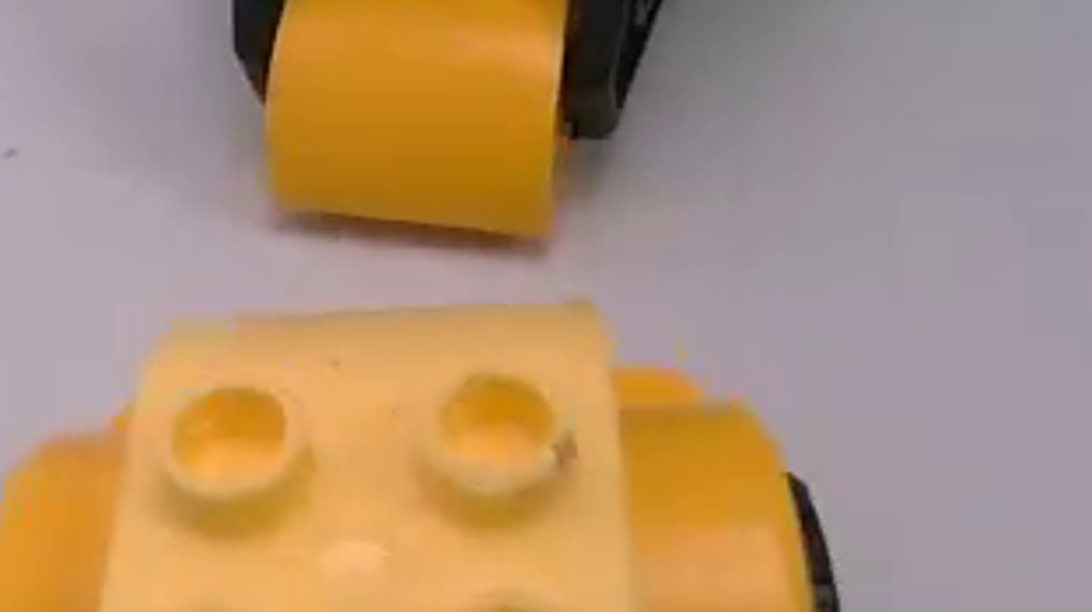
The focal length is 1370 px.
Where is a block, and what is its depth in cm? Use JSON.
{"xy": [425, 110], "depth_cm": 14.8}
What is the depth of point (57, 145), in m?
0.177
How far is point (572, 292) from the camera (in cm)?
15.2
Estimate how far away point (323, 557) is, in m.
0.083
